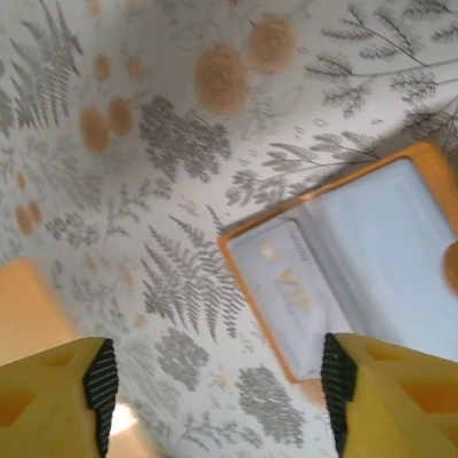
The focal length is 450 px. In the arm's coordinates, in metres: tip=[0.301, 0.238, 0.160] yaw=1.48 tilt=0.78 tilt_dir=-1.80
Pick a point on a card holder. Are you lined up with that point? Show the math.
Card holder: at (385, 252)
Spot straight below the gripper: (438, 193)
Offset right in the image ≈ -0.019 m
Offset up in the image ≈ -0.035 m
Image right, in the arm's axes = (cos(yaw), sin(yaw)) = (cos(1.48), sin(1.48)) = (0.091, 0.996)
Image up, in the arm's axes = (-sin(yaw), cos(yaw)) = (-0.996, 0.091)
Move = offset right · image right + offset up · image up = -0.019 · (0.091, 0.996) + (-0.035) · (-0.996, 0.091) = (0.033, -0.022) m
Target = tip + move = (0.301, 0.238) + (0.033, -0.022) = (0.334, 0.216) m
Distance to move = √(0.033² + (-0.022)²) = 0.040 m
Lined up (within 0.02 m)? 0.040 ≥ 0.02, so no
